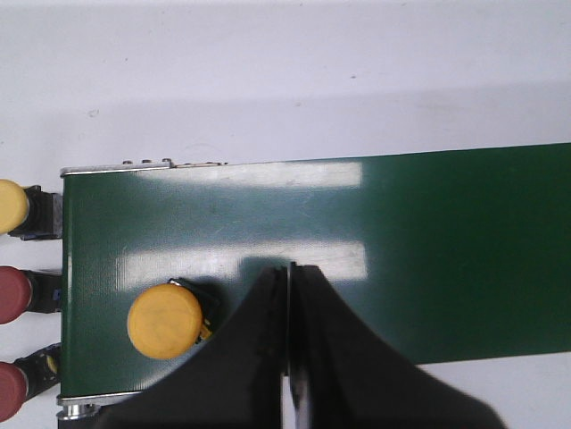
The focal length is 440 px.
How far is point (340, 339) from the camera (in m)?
0.079
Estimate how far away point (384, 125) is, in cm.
38.9
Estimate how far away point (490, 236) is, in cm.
30.8
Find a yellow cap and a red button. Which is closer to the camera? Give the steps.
Yellow cap: at (165, 315), depth ≈ 24.3 cm
Red button: at (14, 283), depth ≈ 28.8 cm
Comparison: 24.3 < 28.8
Closer: yellow cap
